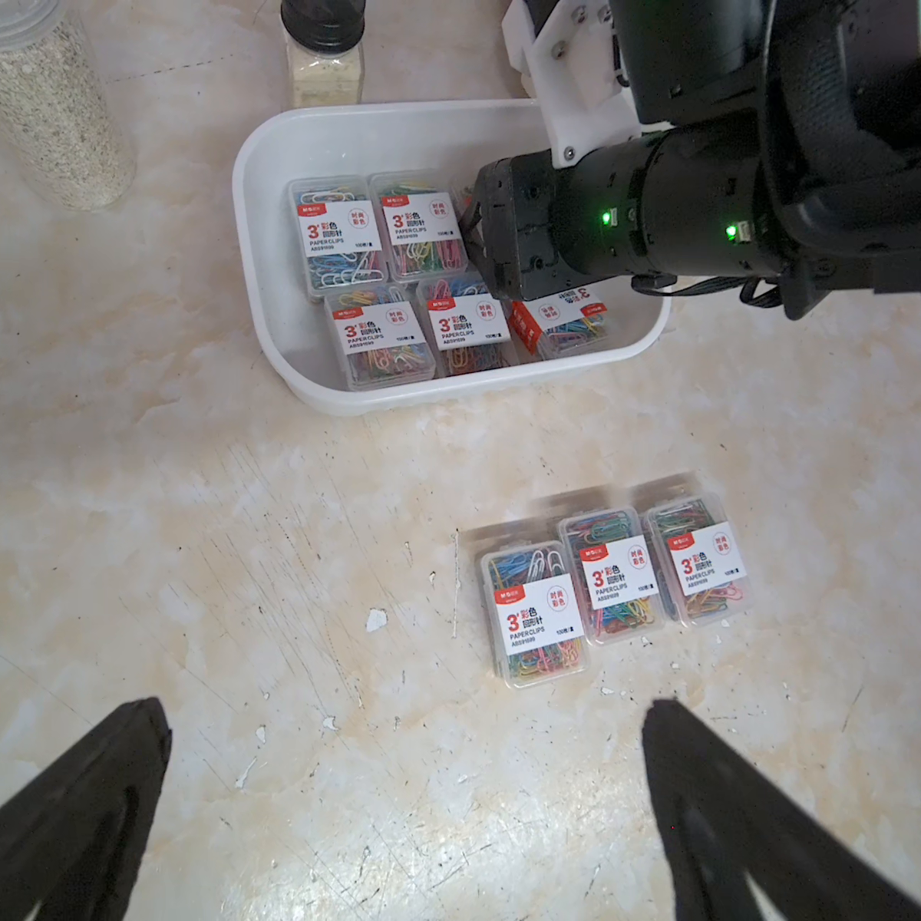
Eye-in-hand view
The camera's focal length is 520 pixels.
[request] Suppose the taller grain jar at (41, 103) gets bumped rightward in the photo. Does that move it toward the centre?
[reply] Yes.
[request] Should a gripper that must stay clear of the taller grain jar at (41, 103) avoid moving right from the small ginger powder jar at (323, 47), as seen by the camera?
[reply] No.
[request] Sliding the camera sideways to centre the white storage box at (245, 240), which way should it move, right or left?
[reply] Left.
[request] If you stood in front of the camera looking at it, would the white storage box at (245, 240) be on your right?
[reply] Yes.
